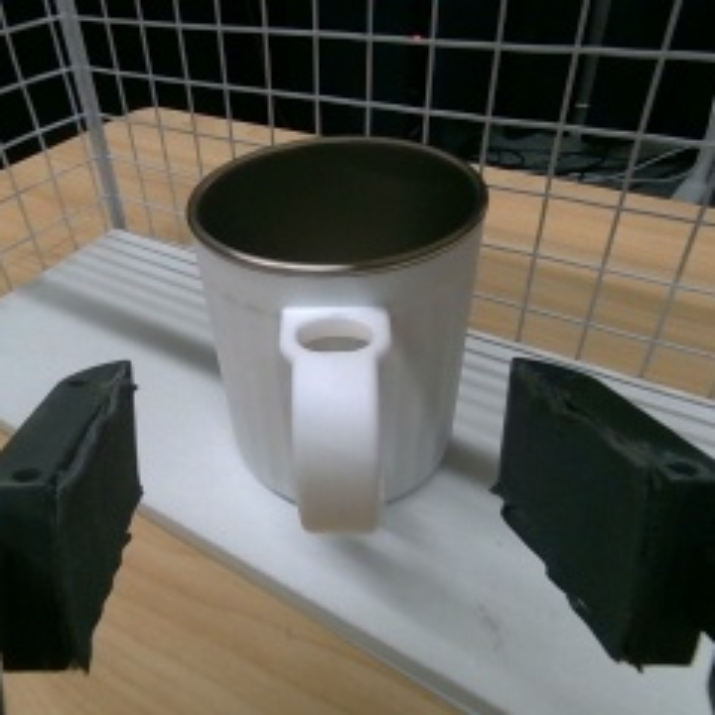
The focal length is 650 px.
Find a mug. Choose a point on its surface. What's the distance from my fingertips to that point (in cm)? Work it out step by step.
Where the fingertips would meet: pixel (315, 394), depth ≈ 11.2 cm
Mug: pixel (338, 221), depth ≈ 23.3 cm
Forward = object depth − fingertip depth = 23.3 − 11.2 = 12.1 cm
Right of the fingertips ≈ 1.8 cm
Down from the fingertips ≈ -5.5 cm
Straight-line distance = √(forward² + right² + down²) = √(12.1² + 1.8² + (-5.5)²) = 13.4 cm
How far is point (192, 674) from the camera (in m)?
0.202
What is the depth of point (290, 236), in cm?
23.5
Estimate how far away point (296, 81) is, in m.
1.109
